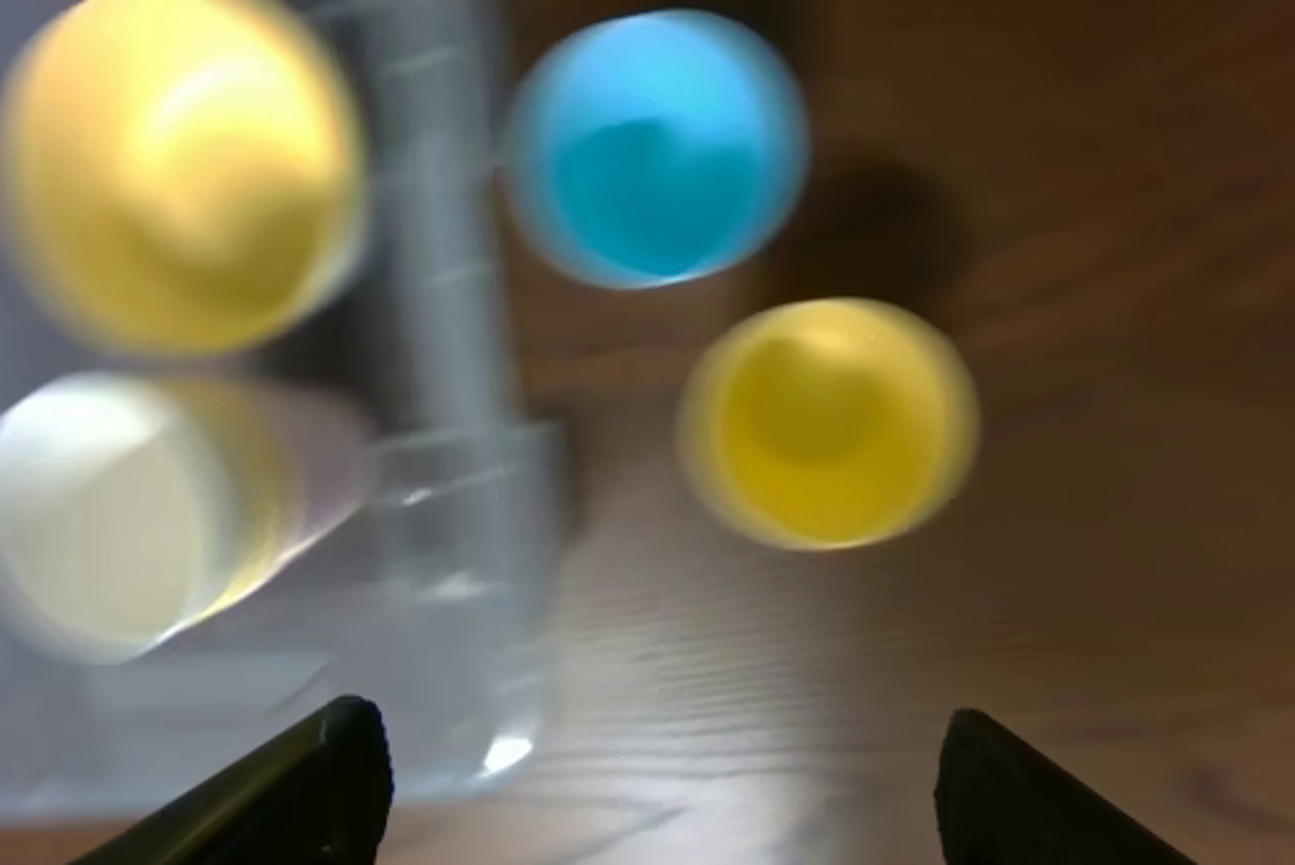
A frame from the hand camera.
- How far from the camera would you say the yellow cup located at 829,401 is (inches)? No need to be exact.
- 10 inches
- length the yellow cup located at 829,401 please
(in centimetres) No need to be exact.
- 12 centimetres
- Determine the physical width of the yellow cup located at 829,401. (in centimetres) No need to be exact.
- 7 centimetres
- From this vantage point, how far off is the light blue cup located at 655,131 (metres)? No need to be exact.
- 0.25 metres
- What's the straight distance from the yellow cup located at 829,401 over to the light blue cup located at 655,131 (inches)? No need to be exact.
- 4 inches
